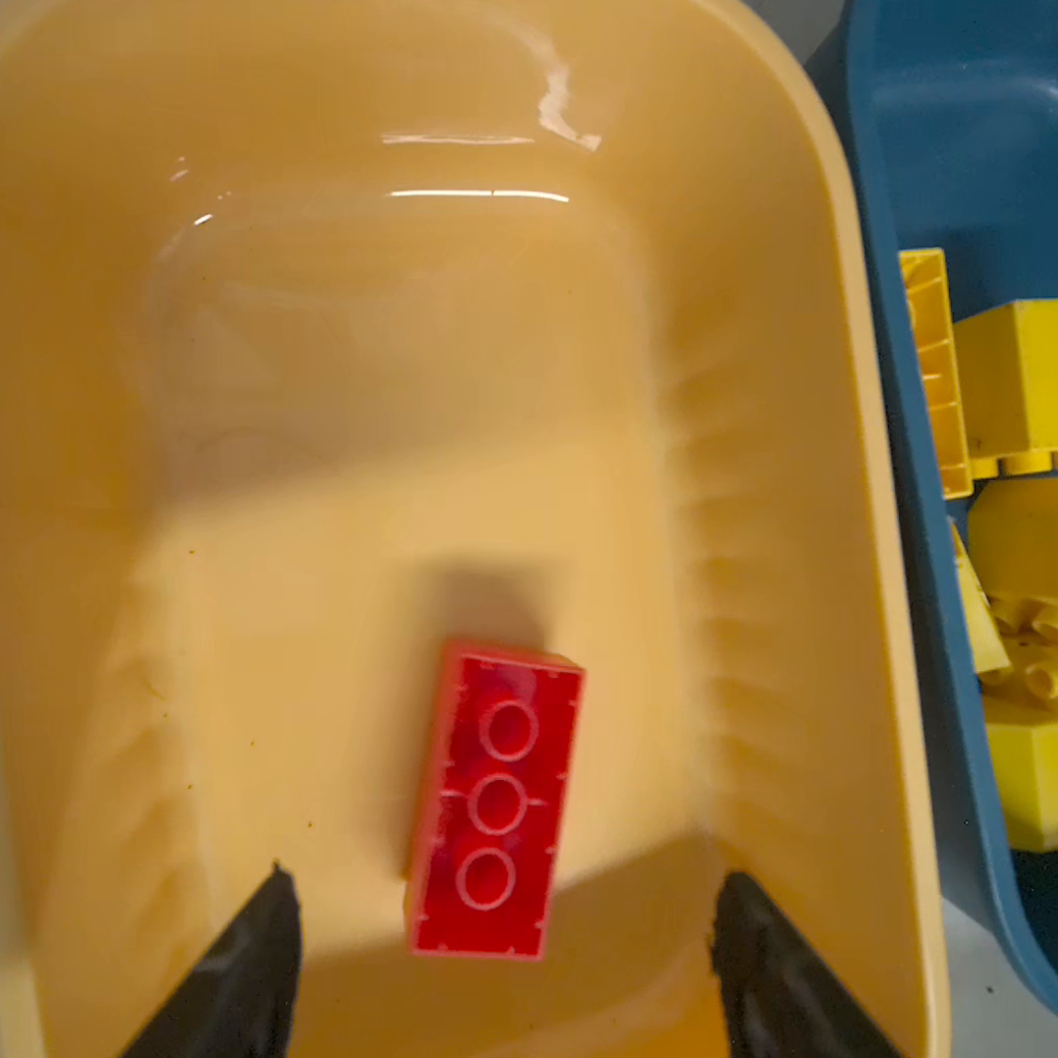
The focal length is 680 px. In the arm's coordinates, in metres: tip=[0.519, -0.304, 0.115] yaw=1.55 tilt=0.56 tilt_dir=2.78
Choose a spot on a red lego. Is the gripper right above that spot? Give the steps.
Red lego: pixel (506, 704)
Spot straight below the gripper: (445, 775)
Gap right in the picture ~ 0.014 m
Gap up in the picture ~ 0.014 m
Picture right, in the arm's axes = (cos(yaw), sin(yaw)) = (cos(1.55), sin(1.55)) = (0.021, 1.000)
Picture up, in the arm's axes = (-sin(yaw), cos(yaw)) = (-1.000, 0.021)
Move = gap right * picture right + gap up * picture up = 0.014 * (0.021, 1.000) + 0.014 * (-1.000, 0.021) = (-0.014, 0.014) m
Target = tip + move = (0.519, -0.304) + (-0.014, 0.014) = (0.505, -0.290) m
Distance to move = sqrt((-0.014)**2 + 0.014**2) = 0.01980 m
Lined up (within 0.02 m)? 0.01980 < 0.02, so yes
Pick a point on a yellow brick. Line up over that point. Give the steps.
Yellow brick: pixel (1028, 738)
Spot straight below the gripper: (445, 775)
Gap right in the picture ~ 0.153 m
Gap up in the picture ~ 0.000 m
Picture right, in the arm's axes = (cos(yaw), sin(yaw)) = (cos(1.55), sin(1.55)) = (0.021, 1.000)
Picture up, in the arm's axes = (-sin(yaw), cos(yaw)) = (-1.000, 0.021)
Move = gap right * picture right + gap up * picture up = 0.153 * (0.021, 1.000) + 0.000 * (-1.000, 0.021) = (0.003, 0.153) m
Target = tip + move = (0.519, -0.304) + (0.003, 0.153) = (0.522, -0.151) m
Distance to move = sqrt(0.003**2 + 0.153**2) = 0.153 m
Lined up before moving (within 0.02 m)? 0.153 >= 0.02, so no
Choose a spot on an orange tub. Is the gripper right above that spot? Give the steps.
Orange tub: pixel (384, 249)
Spot straight below the gripper: (445, 775)
Gap right in the picture ~ -0.013 m
Gap up in the picture ~ 0.118 m
Picture right, in the arm's axes = (cos(yaw), sin(yaw)) = (cos(1.55), sin(1.55)) = (0.021, 1.000)
Picture up, in the arm's axes = (-sin(yaw), cos(yaw)) = (-1.000, 0.021)
Move = gap right * picture right + gap up * picture up = -0.013 * (0.021, 1.000) + 0.118 * (-1.000, 0.021) = (-0.118, -0.011) m
Target = tip + move = (0.519, -0.304) + (-0.118, -0.011) = (0.401, -0.315) m
Distance to move = sqrt((-0.118)**2 + (-0.011)**2) = 0.119 m
Lined up (within 0.02 m)? 0.119 >= 0.02, so no
